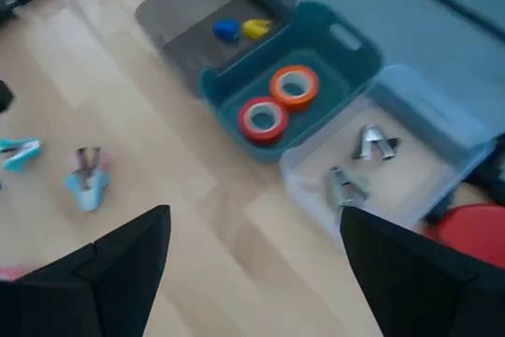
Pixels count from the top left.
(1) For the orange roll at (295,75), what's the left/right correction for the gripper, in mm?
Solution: right: 78 millimetres
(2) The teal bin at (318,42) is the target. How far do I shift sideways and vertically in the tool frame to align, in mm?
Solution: right: 114 millimetres, up: 71 millimetres
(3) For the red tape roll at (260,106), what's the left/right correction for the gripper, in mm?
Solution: right: 30 millimetres
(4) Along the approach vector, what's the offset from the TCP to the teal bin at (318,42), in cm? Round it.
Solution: 37 centimetres
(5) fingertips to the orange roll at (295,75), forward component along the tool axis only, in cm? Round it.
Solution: 34 centimetres
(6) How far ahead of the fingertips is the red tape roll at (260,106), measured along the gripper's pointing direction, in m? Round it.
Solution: 0.32 metres
